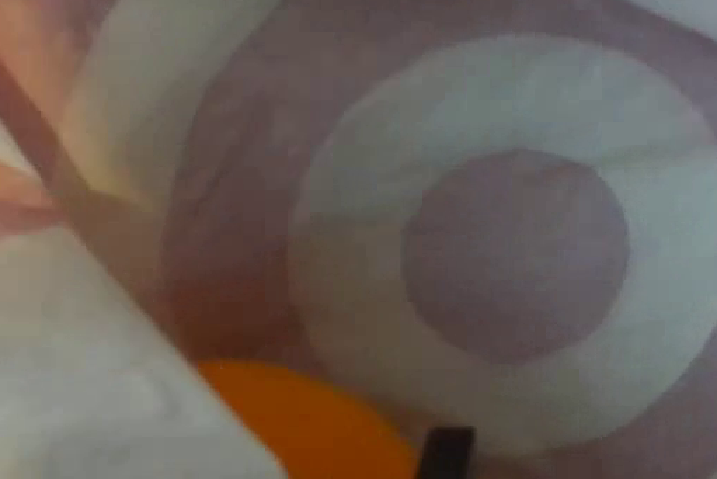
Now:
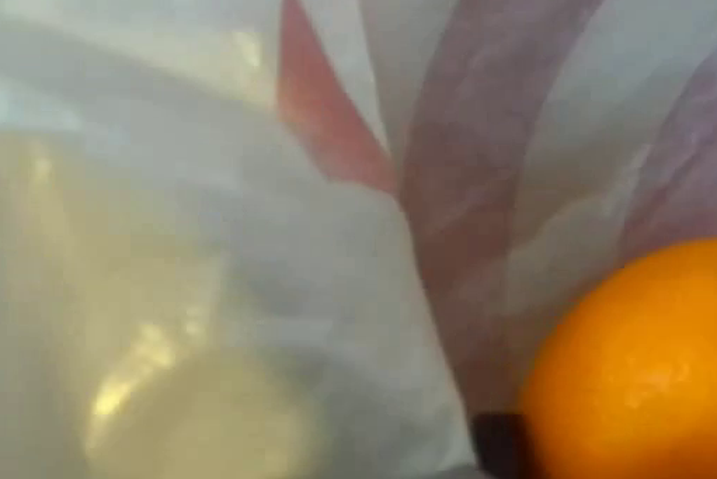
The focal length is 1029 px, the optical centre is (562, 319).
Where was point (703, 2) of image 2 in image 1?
[207, 13]
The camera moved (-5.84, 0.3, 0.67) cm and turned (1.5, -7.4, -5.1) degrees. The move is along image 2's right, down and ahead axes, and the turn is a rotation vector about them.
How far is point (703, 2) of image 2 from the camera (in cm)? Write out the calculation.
In image 1: (207, 13)
Lens distortion: small
With the camera's turn undone = (207, 13) rotated by (-1.5, 7.4, 5.1) degrees = (378, 28)
Disparity in x = 378 - 703 = -325 px
Pixels from centre = 378 - 562 = -184 px
Depth = (focal length * move right - pixels from centre * move ahead) / disparity = (1029 * (-5.84) - (-184) * 0.67) / (-325) = (-6009.36 - (-123.28)) / (-325) = -5886.08 / (-325) = 18.1 cm
